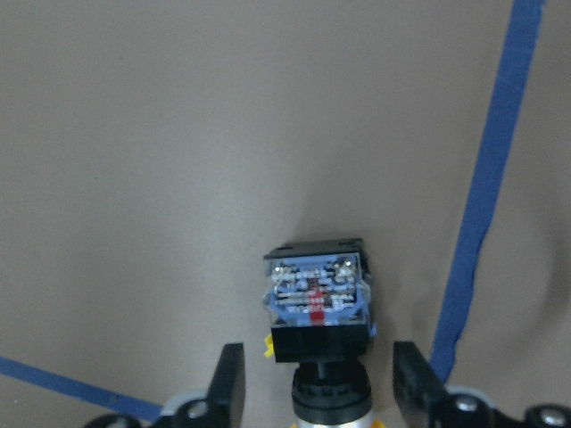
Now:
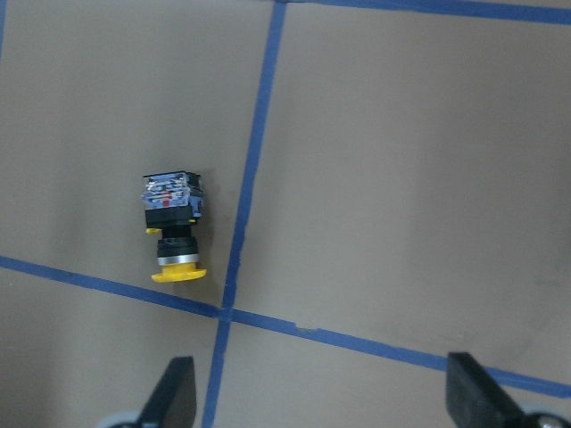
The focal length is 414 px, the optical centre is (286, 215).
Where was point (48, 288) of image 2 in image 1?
[78, 414]
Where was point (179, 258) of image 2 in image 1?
[346, 426]
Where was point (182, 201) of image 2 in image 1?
[353, 313]
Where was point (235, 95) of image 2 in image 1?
[447, 76]
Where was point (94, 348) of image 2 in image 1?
out of view
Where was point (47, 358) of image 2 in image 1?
out of view
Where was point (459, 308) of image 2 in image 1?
out of view
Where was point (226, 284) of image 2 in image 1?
out of view
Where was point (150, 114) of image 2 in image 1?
[258, 115]
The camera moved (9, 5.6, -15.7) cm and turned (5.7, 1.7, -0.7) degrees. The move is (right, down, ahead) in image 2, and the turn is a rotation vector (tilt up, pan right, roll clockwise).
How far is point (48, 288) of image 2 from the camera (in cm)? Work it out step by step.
Match in image 1: (78, 414)
Lens distortion: small
With the camera's turn undone = (78, 414) rotated by (-5.7, -1.7, 0.7) degrees = (47, 468)
Disparity in y = 468 − 288 = 180 px
Pixels from centre = 468 − 215 = 253 px
Depth = (focal length × move down − pixels from centre × move ahead) ÷ disparity = (414 × 5.6 − 253 × (-15.7)) ÷ 180 = (2318.4 − (-3972.1)) ÷ 180 = 6290.5 ÷ 180 = 34.9 cm
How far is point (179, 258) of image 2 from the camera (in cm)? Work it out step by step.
Match in image 1: (346, 426)
Lens distortion: small
With the camera's turn undone = (346, 426) rotated by (-5.7, -1.7, 0.7) degrees = (334, 481)
Disparity in y = 481 − 258 = 223 px
Pixels from centre = 481 − 215 = 266 px
Depth = (focal length × move down − pixels from centre × move ahead) ÷ disparity = (414 × 5.6 − 266 × (-15.7)) ÷ 223 = (2318.4 − (-4176.2)) ÷ 223 = 6494.6 ÷ 223 = 29.1 cm
